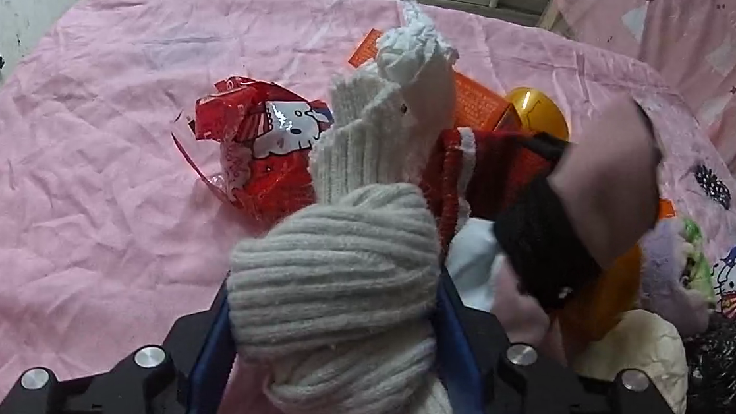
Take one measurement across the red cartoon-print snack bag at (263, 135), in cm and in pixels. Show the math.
True size ≈ 5.0 cm
Opposite edges: (228, 201), (289, 90)
Size in the image = √((289 - 228)² + (201 - 90)²) = 127 px
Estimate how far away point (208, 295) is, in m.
0.128
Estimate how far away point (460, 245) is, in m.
0.121
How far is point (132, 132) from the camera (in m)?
0.171
